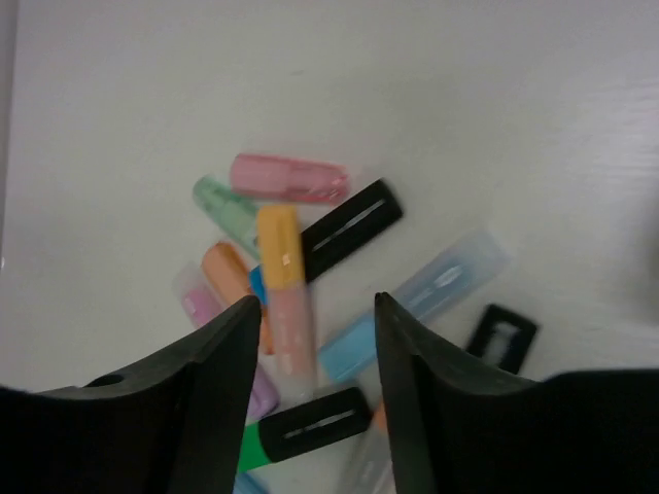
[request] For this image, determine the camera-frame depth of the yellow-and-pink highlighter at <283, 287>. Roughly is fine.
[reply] Approximately 22 cm.
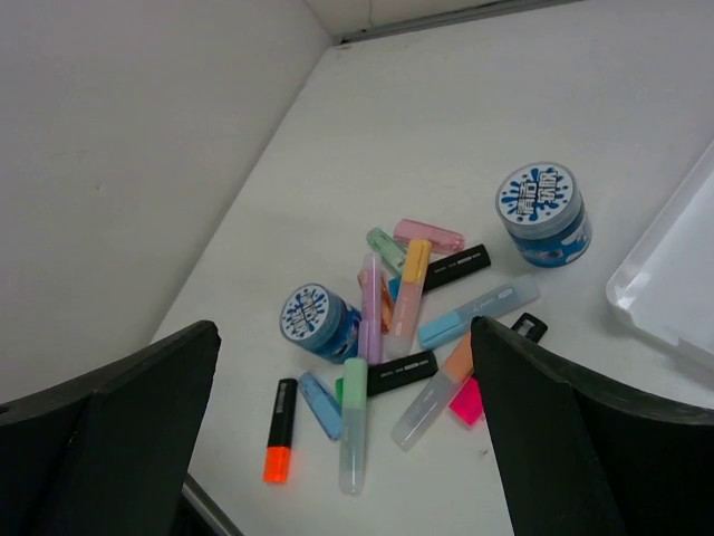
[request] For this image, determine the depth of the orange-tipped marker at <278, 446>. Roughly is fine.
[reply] Approximately 44 cm.
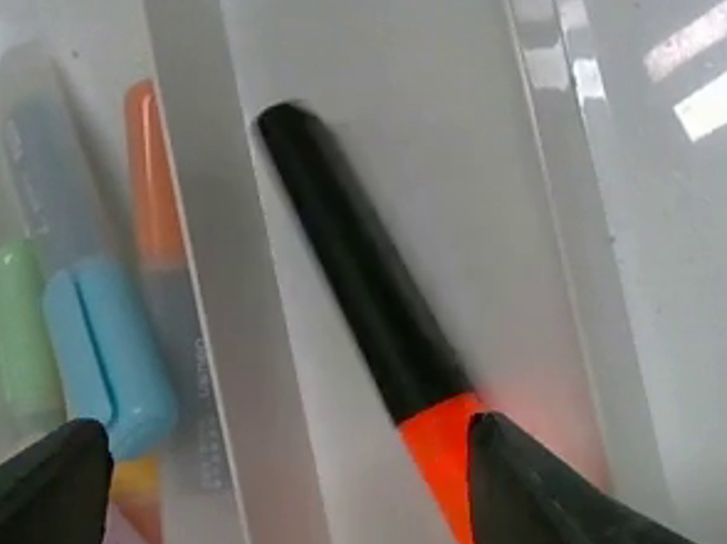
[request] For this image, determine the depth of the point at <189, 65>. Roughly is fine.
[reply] Approximately 23 cm.
